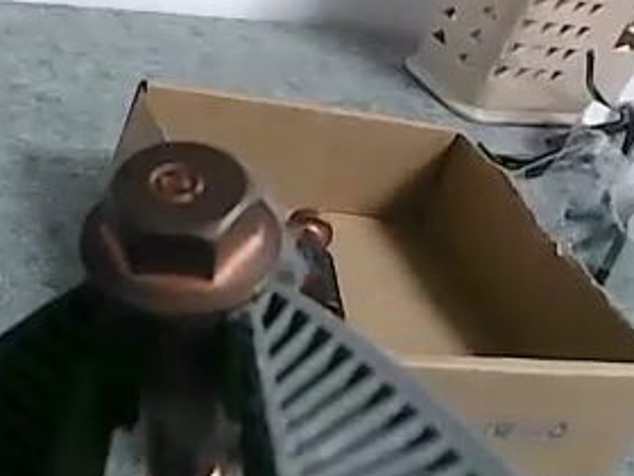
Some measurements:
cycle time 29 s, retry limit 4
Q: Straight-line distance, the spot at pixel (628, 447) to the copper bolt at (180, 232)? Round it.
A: 29 cm
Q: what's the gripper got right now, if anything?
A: It's holding a copper-coloured hex flange bolt between its fingers.
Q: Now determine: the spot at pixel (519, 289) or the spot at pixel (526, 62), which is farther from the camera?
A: The spot at pixel (526, 62)
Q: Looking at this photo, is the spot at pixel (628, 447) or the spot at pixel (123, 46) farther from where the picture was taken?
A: The spot at pixel (123, 46)
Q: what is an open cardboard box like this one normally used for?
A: It's normally used for storing or carrying items.
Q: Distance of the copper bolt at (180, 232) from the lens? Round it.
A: 11 cm
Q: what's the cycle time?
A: 29 s
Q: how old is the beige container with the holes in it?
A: Can't tell from the photo.
